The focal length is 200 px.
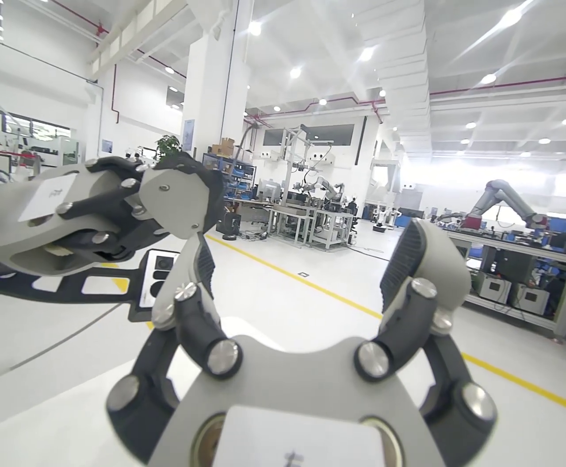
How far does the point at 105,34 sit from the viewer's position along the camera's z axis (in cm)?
556.6

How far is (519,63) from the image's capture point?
3846 millimetres

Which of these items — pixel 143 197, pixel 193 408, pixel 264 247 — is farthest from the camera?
pixel 264 247

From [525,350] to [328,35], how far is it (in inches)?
224.29

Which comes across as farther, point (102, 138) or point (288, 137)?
point (102, 138)

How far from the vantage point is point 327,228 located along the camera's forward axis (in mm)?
4206

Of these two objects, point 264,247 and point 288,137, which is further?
point 288,137

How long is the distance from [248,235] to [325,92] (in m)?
4.963

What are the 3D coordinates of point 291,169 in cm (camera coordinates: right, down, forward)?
(-19.7, -110.5, 446.0)

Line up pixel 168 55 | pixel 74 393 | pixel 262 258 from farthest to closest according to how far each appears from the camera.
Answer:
pixel 168 55, pixel 262 258, pixel 74 393

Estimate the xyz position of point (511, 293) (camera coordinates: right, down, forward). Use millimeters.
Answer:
(2400, 847, 2234)

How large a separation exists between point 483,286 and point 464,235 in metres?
0.632

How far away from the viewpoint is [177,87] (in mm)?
6593

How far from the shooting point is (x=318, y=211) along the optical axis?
13.258ft

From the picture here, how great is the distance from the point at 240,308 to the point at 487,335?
2.348 meters

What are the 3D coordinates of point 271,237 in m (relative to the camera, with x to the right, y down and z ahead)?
(-0.607, 0.401, 4.264)

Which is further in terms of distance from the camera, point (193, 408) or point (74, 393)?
point (74, 393)

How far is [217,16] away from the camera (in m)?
3.916

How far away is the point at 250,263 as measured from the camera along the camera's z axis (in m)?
2.703

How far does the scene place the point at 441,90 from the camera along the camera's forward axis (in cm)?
506.9

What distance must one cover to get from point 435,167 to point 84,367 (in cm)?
840.1

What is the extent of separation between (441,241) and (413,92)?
19.806ft

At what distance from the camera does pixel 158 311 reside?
0.075 m
